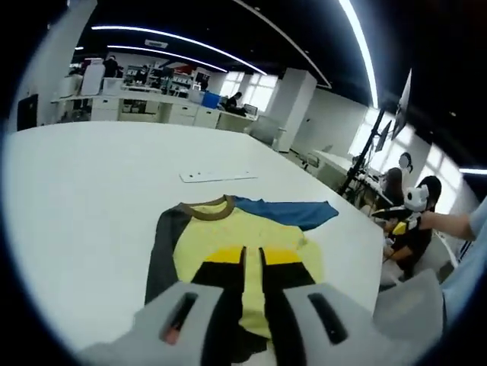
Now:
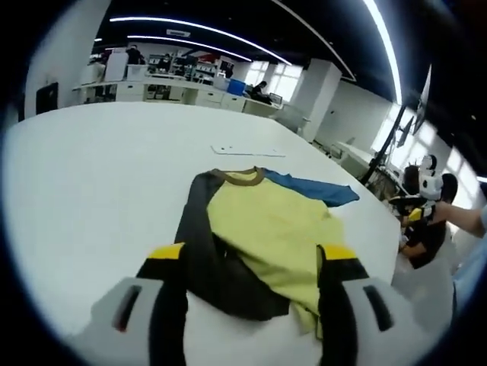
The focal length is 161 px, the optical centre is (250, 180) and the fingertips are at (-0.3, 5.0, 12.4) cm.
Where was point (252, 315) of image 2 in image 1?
[231, 355]
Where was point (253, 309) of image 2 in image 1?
[231, 350]
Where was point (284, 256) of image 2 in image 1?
[257, 298]
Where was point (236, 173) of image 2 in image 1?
[204, 206]
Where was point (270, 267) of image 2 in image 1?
[245, 309]
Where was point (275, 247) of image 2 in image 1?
[247, 288]
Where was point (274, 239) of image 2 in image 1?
[246, 280]
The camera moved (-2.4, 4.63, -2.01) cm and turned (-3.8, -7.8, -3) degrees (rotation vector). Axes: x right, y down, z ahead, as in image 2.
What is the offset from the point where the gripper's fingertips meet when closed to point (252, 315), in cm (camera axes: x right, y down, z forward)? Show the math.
Match in image 1: (231, 355)
Lens distortion: too large to triangulate
Depth ~ 14.1 cm
Right of the camera ~ 0.2 cm
Down from the camera ~ 16.1 cm
Offset = (right, down, depth) - fingertips = (0.2, 16.1, 14.1) - (-0.3, 5.0, 12.4) = (0.5, 11.1, 1.7) cm
Would closing now pinch that exact spot? no
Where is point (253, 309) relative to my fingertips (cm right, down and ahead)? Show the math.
Match in image 1: (231, 350)
Lens distortion: too large to triangulate
Depth ~ 14.9 cm
Right of the camera ~ 0.3 cm
Down from the camera ~ 15.7 cm
Offset = (right, down, depth) - fingertips = (0.3, 15.7, 14.9) - (-0.3, 5.0, 12.4) = (0.6, 10.7, 2.5) cm
Would closing now pinch that exact spot? no
